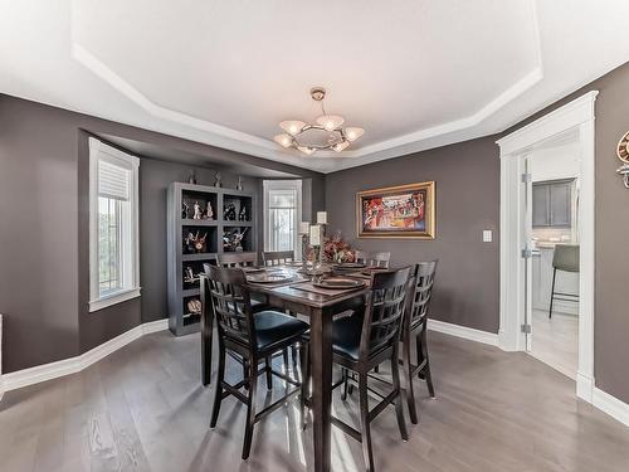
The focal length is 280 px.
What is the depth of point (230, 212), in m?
4.230
